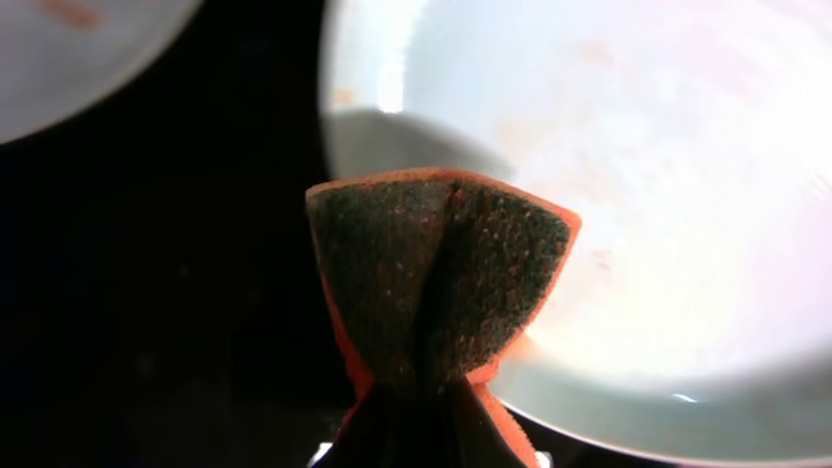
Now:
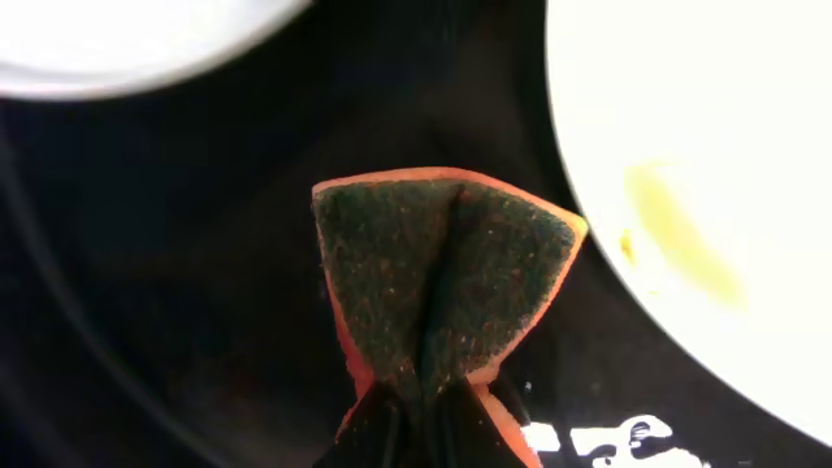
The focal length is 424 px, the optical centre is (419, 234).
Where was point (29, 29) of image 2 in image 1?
out of view
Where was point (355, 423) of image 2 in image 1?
on the gripper
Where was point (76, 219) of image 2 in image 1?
out of view
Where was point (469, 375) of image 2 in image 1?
on the gripper
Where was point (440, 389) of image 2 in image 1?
on the gripper
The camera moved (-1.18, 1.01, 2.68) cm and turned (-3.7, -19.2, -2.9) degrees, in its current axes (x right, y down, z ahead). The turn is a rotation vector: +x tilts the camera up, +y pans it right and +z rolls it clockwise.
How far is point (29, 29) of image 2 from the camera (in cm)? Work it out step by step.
In image 1: out of view, so can't triangulate
Depth ≈ 12.0 cm
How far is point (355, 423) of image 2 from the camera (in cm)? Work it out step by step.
In image 1: it moves with the camera, so can't triangulate
Depth ≈ 6.6 cm
